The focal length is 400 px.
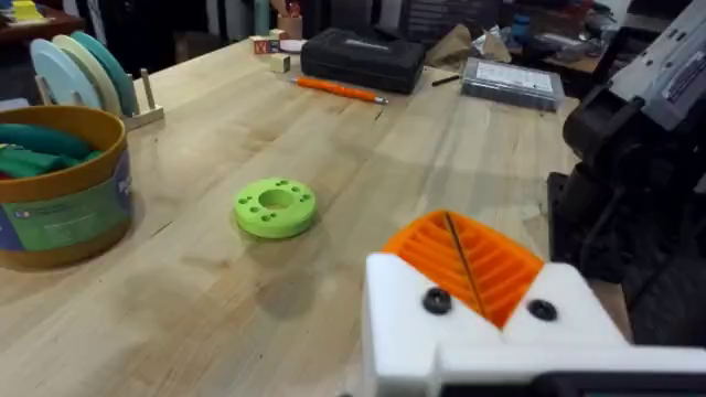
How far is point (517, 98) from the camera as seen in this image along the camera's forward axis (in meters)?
0.784

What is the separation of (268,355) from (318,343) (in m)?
0.039

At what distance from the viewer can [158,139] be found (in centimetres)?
55.0

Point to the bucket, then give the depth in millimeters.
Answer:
[55,189], 306 millimeters

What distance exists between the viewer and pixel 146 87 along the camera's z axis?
572mm

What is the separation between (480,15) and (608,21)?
0.481m

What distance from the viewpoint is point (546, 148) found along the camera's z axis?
0.646 meters

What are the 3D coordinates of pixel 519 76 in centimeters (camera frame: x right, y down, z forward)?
(35.7, -26.6, 85.0)

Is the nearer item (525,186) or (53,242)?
(53,242)

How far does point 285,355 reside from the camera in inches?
12.07

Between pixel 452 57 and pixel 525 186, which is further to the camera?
pixel 452 57

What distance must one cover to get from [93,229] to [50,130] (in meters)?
0.116

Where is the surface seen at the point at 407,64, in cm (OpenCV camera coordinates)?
(10.7, -25.7, 74.8)

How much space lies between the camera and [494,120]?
717mm

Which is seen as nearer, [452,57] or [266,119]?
[266,119]

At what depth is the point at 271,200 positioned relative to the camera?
1.475 ft

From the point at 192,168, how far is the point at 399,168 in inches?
10.63

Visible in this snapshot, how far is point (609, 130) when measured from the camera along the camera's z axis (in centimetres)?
36.4
